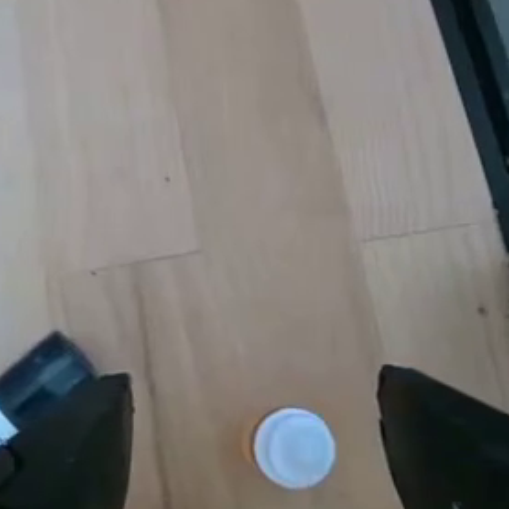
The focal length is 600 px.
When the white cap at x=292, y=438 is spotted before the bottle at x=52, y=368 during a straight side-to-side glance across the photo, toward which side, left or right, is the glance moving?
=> left
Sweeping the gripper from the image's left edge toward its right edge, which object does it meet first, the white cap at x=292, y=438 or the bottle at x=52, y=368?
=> the bottle
